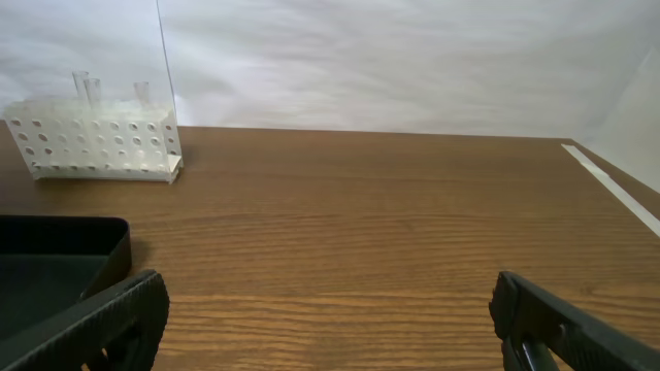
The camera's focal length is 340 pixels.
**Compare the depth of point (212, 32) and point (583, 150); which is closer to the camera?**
point (212, 32)

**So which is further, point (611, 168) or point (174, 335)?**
point (611, 168)

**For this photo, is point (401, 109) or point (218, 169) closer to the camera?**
point (218, 169)

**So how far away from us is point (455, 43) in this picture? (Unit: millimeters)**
approx. 566 millimetres

